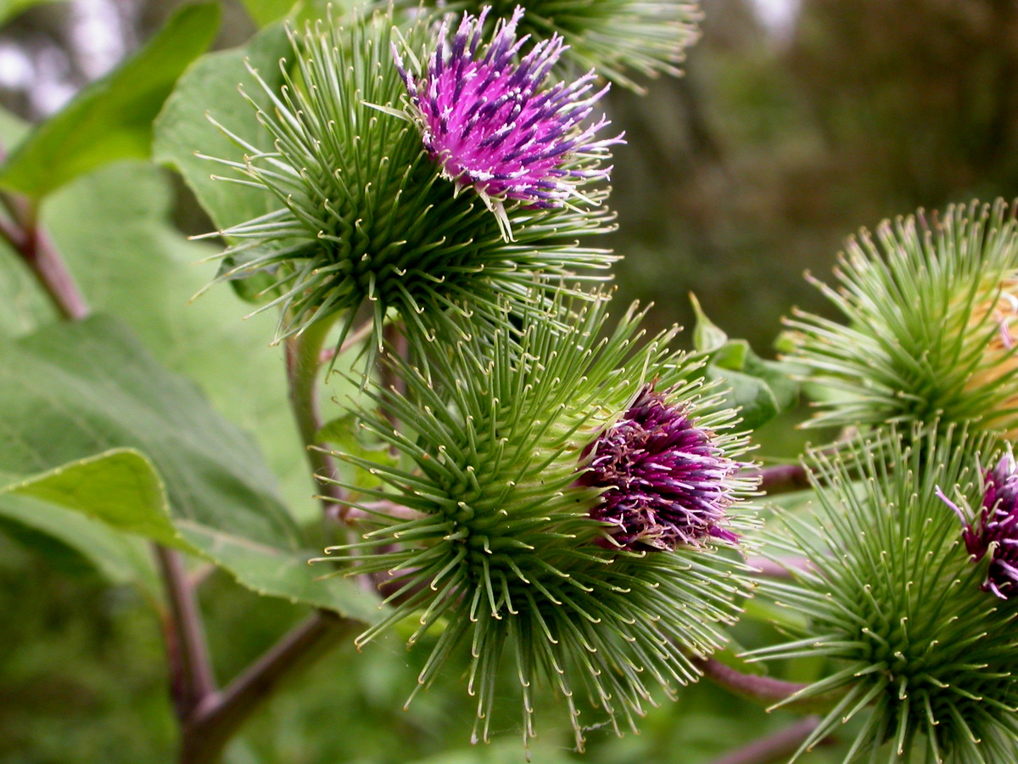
> I'm curious how wide the purple-tinged stem near (183,637) is.
0.004 m.
> What's the green spiky ball near (538,520)'s width?
0.036 m.
> Depth reading at the green leaf near (165,315)?
0.184 m.
> Let's figure out how wide the magenta floret near (507,117) is.
0.020 m.
> Let me check the distance from the green spiky ball near (538,520) to the plant stem near (309,411).
0.027 m.
> Nearer to camera: the purple-tinged stem near (183,637), or the plant stem near (309,411)?
The plant stem.
